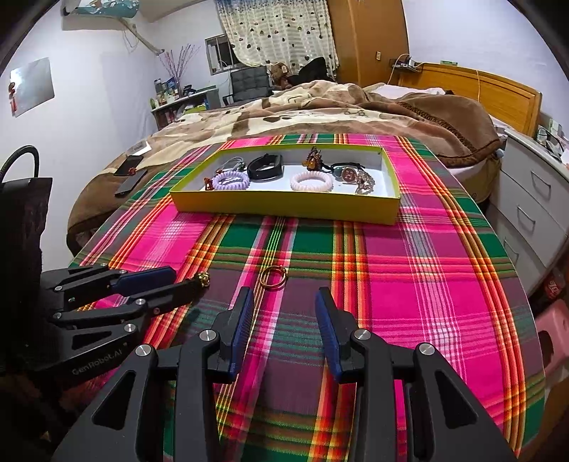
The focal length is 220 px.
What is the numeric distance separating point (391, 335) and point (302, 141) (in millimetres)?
414

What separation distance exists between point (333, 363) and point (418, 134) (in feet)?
2.625

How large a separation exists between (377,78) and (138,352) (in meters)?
2.267

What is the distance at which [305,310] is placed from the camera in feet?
0.505

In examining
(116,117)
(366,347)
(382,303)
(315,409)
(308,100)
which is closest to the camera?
(366,347)

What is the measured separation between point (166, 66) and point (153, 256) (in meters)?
2.998

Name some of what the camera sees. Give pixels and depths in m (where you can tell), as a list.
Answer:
- ring (272, 277)
- trinket (203, 279): 0.179 m
- round table (445, 284): 0.145 m

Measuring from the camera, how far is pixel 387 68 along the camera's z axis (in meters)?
1.385

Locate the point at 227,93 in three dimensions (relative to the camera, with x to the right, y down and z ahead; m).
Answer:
(-0.686, -1.791, 2.215)

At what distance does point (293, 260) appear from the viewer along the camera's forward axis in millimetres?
192

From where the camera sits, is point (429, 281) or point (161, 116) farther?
point (161, 116)

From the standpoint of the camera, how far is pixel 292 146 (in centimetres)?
33.3

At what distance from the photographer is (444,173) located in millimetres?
281

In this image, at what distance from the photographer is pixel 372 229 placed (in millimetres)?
207

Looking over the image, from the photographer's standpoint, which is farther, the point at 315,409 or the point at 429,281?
the point at 429,281

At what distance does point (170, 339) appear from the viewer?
0.469 feet

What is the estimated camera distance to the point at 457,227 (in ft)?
0.624

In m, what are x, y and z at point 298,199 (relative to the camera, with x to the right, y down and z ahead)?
(0.016, -0.039, 0.217)
